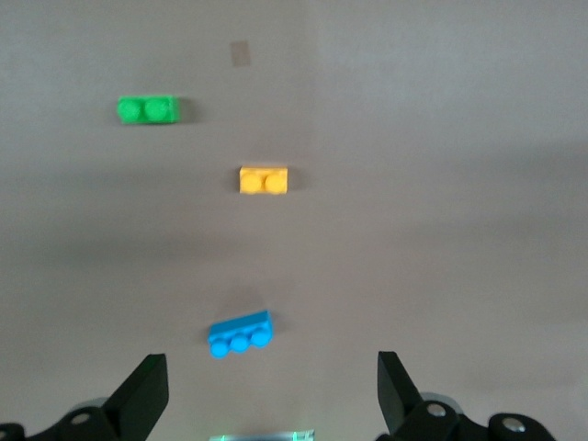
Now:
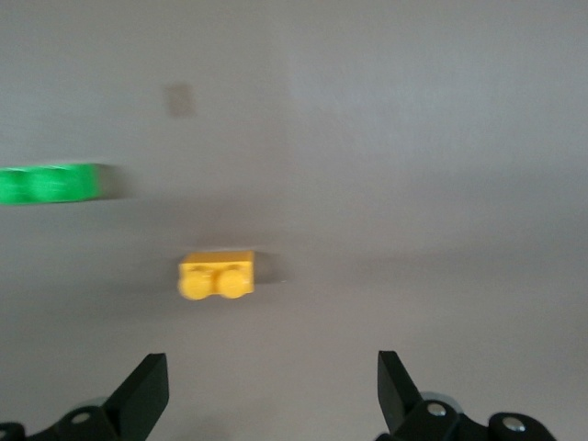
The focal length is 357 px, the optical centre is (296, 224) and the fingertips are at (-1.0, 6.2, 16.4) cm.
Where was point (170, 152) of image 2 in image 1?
[232, 91]
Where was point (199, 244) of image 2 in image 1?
[249, 159]
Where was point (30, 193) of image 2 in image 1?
[138, 115]
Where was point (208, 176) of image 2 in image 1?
[257, 111]
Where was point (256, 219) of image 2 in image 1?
[290, 143]
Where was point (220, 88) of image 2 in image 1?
[269, 46]
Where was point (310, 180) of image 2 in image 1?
[329, 117]
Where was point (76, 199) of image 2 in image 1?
[167, 122]
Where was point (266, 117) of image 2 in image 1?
[300, 69]
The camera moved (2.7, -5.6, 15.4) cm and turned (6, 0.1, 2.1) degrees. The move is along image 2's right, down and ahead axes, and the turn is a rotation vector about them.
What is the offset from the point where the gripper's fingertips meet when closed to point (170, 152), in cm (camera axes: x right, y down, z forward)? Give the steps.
In image 1: (232, 91)
Lens distortion: small
Without the rotation = (232, 91) rotated by (-6, -0.1, -2.1) degrees = (229, 134)
Disparity in x = 229 − 170 = 59 px
Pixels from centre = 229 − 296 = -67 px
Depth = (focal length × move right − pixels from centre × move ahead) ÷ disparity = (357 × 2.7 − (-67) × 15.4) ÷ 59 = (963.9 − (-1031.8)) ÷ 59 = 1995.7 ÷ 59 = 33.8 cm
Right of the camera = (x − centre x) × depth ÷ focal length = (170 − 296) × 33.8 ÷ 357 = -11.9 cm
Down from the camera = (y − centre y) × depth ÷ focal length = (152 − 224) × 33.8 ÷ 357 = -6.8 cm
Offset = (right, down, depth) − fingertips = (-11.9, -6.8, 33.8) − (-1.0, 6.2, 16.4) = (-10.9, -13.0, 17.4) cm
Between the fingers? no
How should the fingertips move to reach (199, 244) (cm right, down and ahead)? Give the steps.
In image 1: (249, 159)
Lens distortion: small
Without the rotation = (249, 159) rotated by (-6, -0.1, -2.1) degrees = (247, 199)
Disparity in x = 247 − 199 = 48 px
Pixels from centre = 247 − 296 = -49 px
Depth = (focal length × move right − pixels from centre × move ahead) ÷ disparity = (357 × 2.7 − (-49) × 15.4) ÷ 48 = (963.9 − (-754.6)) ÷ 48 = 1718.5 ÷ 48 = 35.8 cm
Right of the camera = (x − centre x) × depth ÷ focal length = (199 − 296) × 35.8 ÷ 357 = -9.7 cm
Down from the camera = (y − centre y) × depth ÷ focal length = (244 − 224) × 35.8 ÷ 357 = 2.0 cm
Offset = (right, down, depth) − fingertips = (-9.7, 2.0, 35.8) − (-1.0, 6.2, 16.4) = (-8.7, -4.2, 19.4) cm
Between the fingers? no
